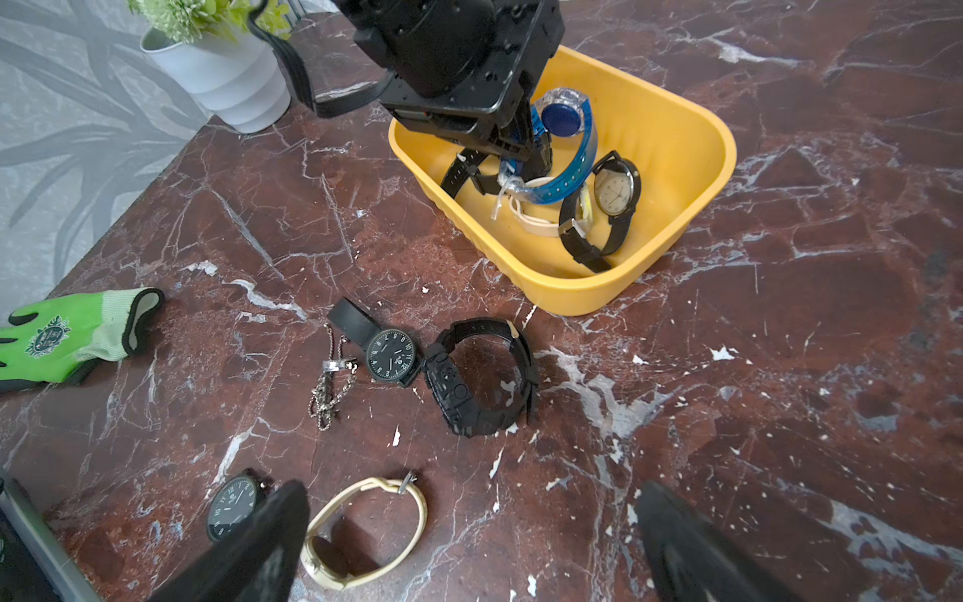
Prompt: Which side of the black round-dialled watch at x=238, y=496 do I nudge, right or left, so it ends up closer to the middle of the image?
A: left
B: right
Response: A

Prompt: After mirroring the image left-to-right, would the black round-dialled watch at x=238, y=496 sit to the right or left of the chunky black watch at x=469, y=421?
A: right
B: left
Response: A

